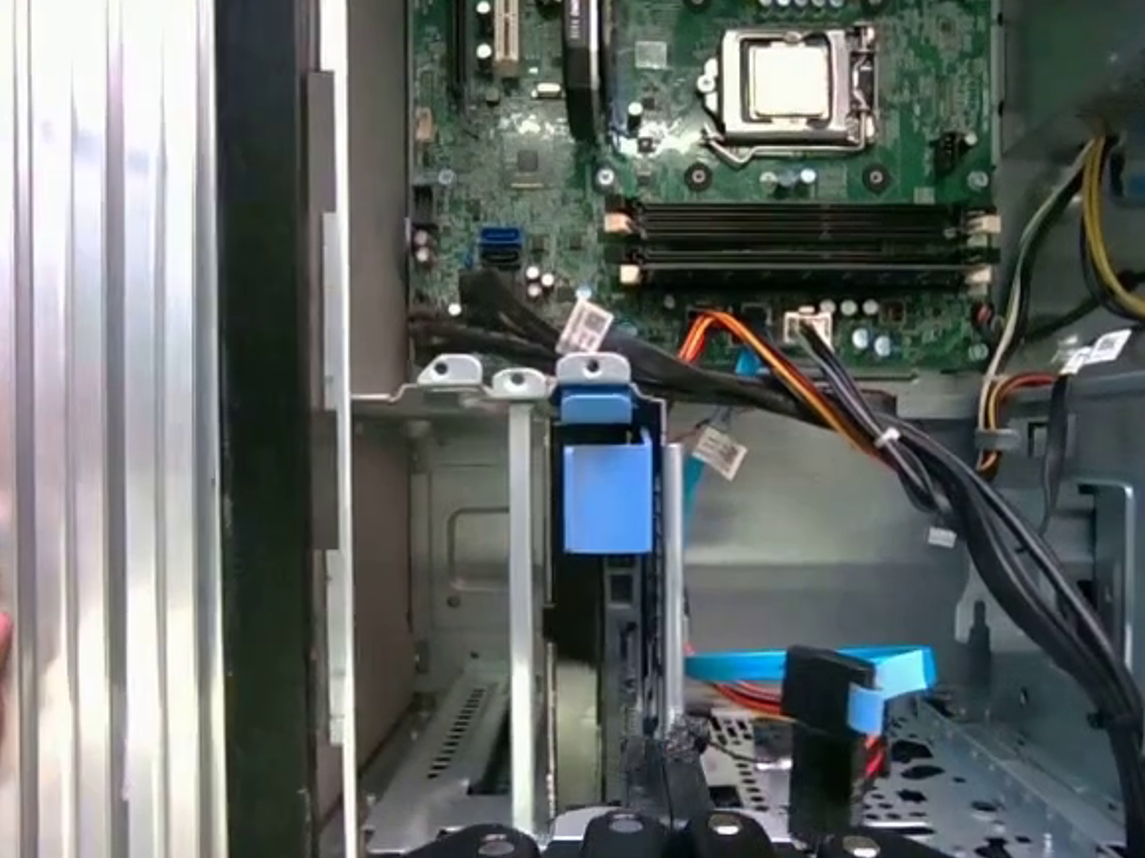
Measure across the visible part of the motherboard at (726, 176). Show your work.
Real size ~ 24.1 cm
Endpoints: (418, 176), (991, 176)
Size in the image = 991 - 418 = 573 px
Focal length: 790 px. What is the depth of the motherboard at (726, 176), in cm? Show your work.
Depth = focal length * real size / size in the image = 790 * 24.1 / 573 = 33.2 cm
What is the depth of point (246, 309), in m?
0.170
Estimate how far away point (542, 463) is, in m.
0.195
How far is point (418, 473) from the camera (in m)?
0.343
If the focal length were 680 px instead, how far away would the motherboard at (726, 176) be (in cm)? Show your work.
Depth = focal length * real size / size in the image = 680 * 24.1 / 573 = 28.6 cm
